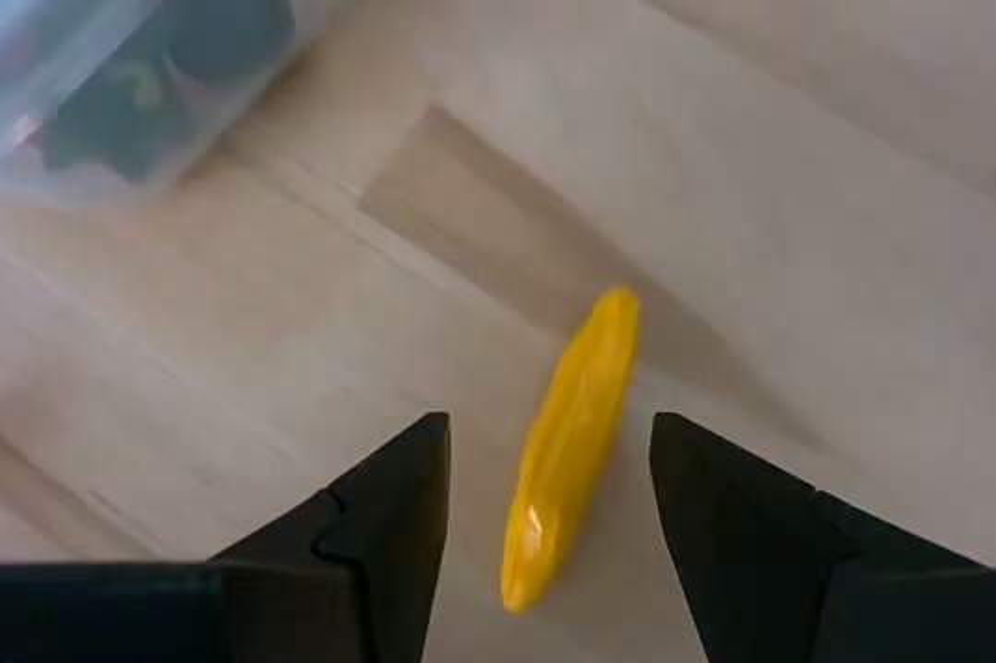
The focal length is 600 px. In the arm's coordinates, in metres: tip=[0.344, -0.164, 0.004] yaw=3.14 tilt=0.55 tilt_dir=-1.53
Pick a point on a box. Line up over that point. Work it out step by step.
Box: pixel (21, 75)
Where the gripper would land: (560, 445)
Offset right in the picture ≈ -0.071 m
Offset up in the picture ≈ 0.047 m
Picture right, in the arm's axes = (cos(yaw), sin(yaw)) = (cos(3.14), sin(3.14)) = (-1.000, 0.002)
Picture up, in the arm's axes = (-sin(yaw), cos(yaw)) = (-0.002, -1.000)
Move = offset right · picture right + offset up · picture up = -0.071 · (-1.000, 0.002) + 0.047 · (-0.002, -1.000) = (0.071, -0.047) m
New position = tip + move = (0.344, -0.164) + (0.071, -0.047) = (0.415, -0.211) m
Distance to move = √(0.071² + (-0.047)²) = 0.085 m
Lined up to begin with (within 0.02 m)? 0.085 ≥ 0.02, so no
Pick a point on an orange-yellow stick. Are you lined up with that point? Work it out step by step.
Orange-yellow stick: pixel (571, 446)
Where the gripper would land: (560, 445)
Offset right in the picture ≈ 0.002 m
Offset up in the picture ≈ 0.000 m
Picture right, in the arm's axes = (cos(yaw), sin(yaw)) = (cos(3.14), sin(3.14)) = (-1.000, 0.002)
Picture up, in the arm's axes = (-sin(yaw), cos(yaw)) = (-0.002, -1.000)
Move = offset right · picture right + offset up · picture up = 0.002 · (-1.000, 0.002) + 0.000 · (-0.002, -1.000) = (-0.002, 0.000) m
New position = tip + move = (0.344, -0.164) + (-0.002, 0.000) = (0.342, -0.164) m
Distance to move = √((-0.002)² + 0.000²) = 0.002 m
Lined up (within 0.02 m)? 0.002 < 0.02, so yes
